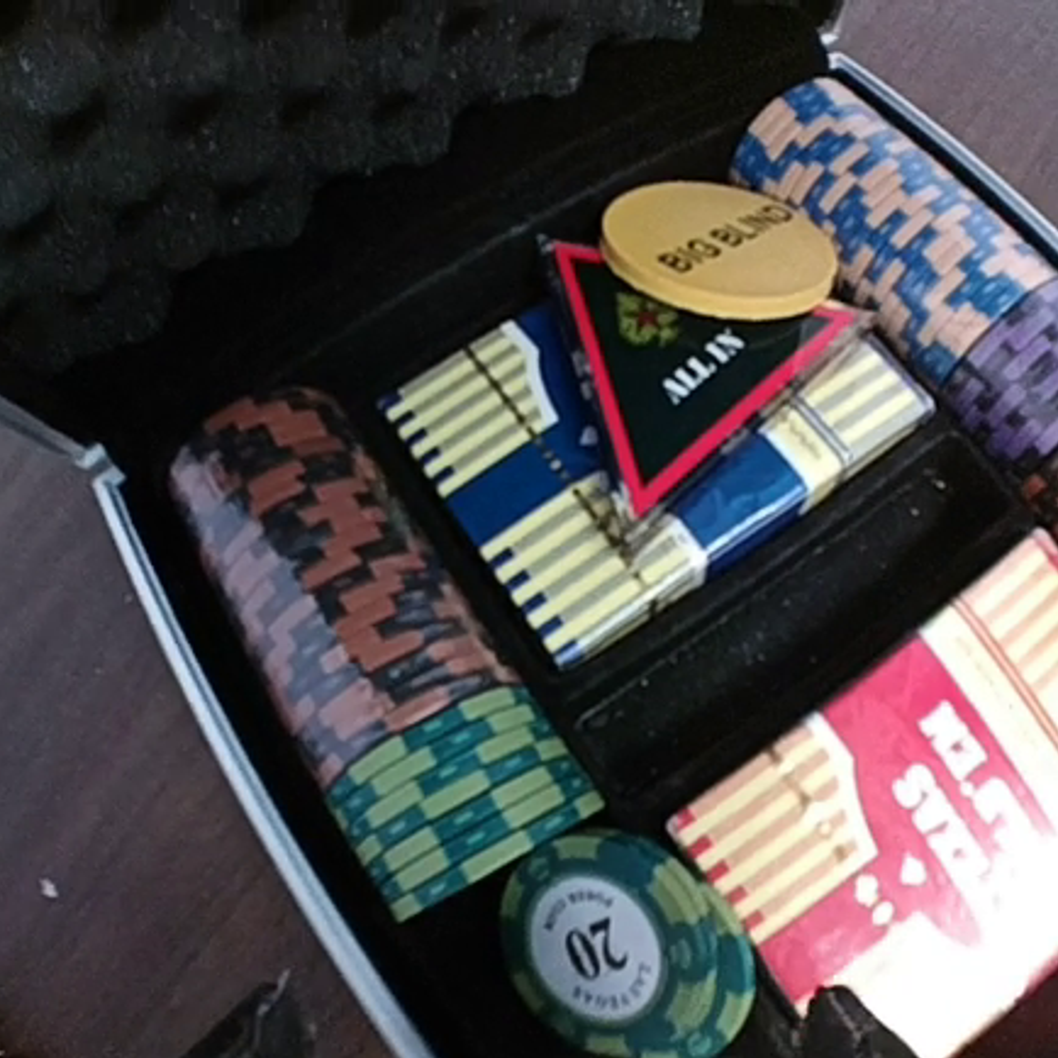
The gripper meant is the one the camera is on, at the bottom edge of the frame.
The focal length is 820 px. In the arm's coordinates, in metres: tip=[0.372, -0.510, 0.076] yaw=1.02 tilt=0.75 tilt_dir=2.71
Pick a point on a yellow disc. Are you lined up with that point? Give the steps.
Yellow disc: at (717, 249)
Going straight down, the gripper lands at: (574, 993)
Gap right in the picture ≈ 0.030 m
Gap up in the picture ≈ 0.131 m
Picture right, in the arm's axes = (cos(yaw), sin(yaw)) = (cos(1.02), sin(1.02)) = (0.523, 0.852)
Picture up, in the arm's axes = (-sin(yaw), cos(yaw)) = (-0.852, 0.523)
Move = gap right × picture right + gap up × picture up = 0.030 × (0.523, 0.852) + 0.131 × (-0.852, 0.523) = (-0.096, 0.094) m
Goal = tip + move = (0.372, -0.510) + (-0.096, 0.094) = (0.276, -0.416) m
Length of the move = √((-0.096)² + 0.094²) = 0.134 m
Lined up (within 0.02 m)? 0.134 ≥ 0.02, so no
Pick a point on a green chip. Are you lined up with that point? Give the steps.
Green chip: at (625, 951)
Going straight down, the gripper lands at: (574, 993)
Gap right in the picture ≈ 0.008 m
Gap up in the picture ≈ 0.007 m
Picture right, in the arm's axes = (cos(yaw), sin(yaw)) = (cos(1.02), sin(1.02)) = (0.523, 0.852)
Picture up, in the arm's axes = (-sin(yaw), cos(yaw)) = (-0.852, 0.523)
Move = gap right × picture right + gap up × picture up = 0.008 × (0.523, 0.852) + 0.007 × (-0.852, 0.523) = (-0.002, 0.010) m
Goal = tip + move = (0.372, -0.510) + (-0.002, 0.010) = (0.370, -0.500) m
Length of the move = √((-0.002)² + 0.010²) = 0.010 m
Lined up (within 0.02 m)? 0.010 < 0.02, so yes
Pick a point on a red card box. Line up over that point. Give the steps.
Red card box: at (954, 805)
Going straight down, the gripper lands at: (574, 993)
Gap right in the picture ≈ 0.065 m
Gap up in the picture ≈ 0.028 m
Picture right, in the arm's axes = (cos(yaw), sin(yaw)) = (cos(1.02), sin(1.02)) = (0.523, 0.852)
Picture up, in the arm's axes = (-sin(yaw), cos(yaw)) = (-0.852, 0.523)
Move = gap right × picture right + gap up × picture up = 0.065 × (0.523, 0.852) + 0.028 × (-0.852, 0.523) = (0.010, 0.070) m
Goal = tip + move = (0.372, -0.510) + (0.010, 0.070) = (0.382, -0.440) m
Length of the move = √(0.010² + 0.070²) = 0.071 m
Lined up to begin with (within 0.02 m)? 0.071 ≥ 0.02, so no
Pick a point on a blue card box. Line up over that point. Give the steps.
Blue card box: at (583, 488)
Going straight down, the gripper lands at: (574, 993)
Gap right in the picture ≈ 0.003 m
Gap up in the picture ≈ 0.087 m
Picture right, in the arm's axes = (cos(yaw), sin(yaw)) = (cos(1.02), sin(1.02)) = (0.523, 0.852)
Picture up, in the arm's axes = (-sin(yaw), cos(yaw)) = (-0.852, 0.523)
Move = gap right × picture right + gap up × picture up = 0.003 × (0.523, 0.852) + 0.087 × (-0.852, 0.523) = (-0.073, 0.048) m
Goal = tip + move = (0.372, -0.510) + (-0.073, 0.048) = (0.299, -0.462) m
Length of the move = √((-0.073)² + 0.048²) = 0.087 m
Lined up to begin with (within 0.02 m)? 0.087 ≥ 0.02, so no
